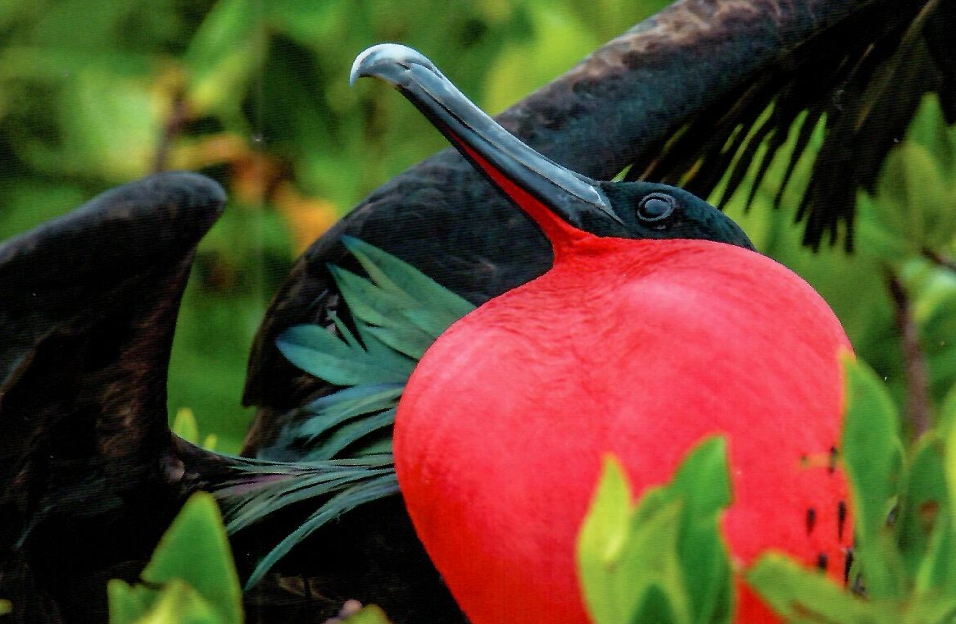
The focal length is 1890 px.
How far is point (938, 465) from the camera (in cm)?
63.9
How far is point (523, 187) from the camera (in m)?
0.92
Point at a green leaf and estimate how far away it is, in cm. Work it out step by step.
Position in the image: (874, 476)
Opposite edges: (863, 364), (883, 597)
Size in the image = sqrt((883 - 863)^2 + (597 - 364)^2) = 234 px
True size ≈ 7.8 cm
Depth = focal length * true size / size in the image = 1890 * 7.8 / 234 = 63.0 cm
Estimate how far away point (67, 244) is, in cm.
88.5
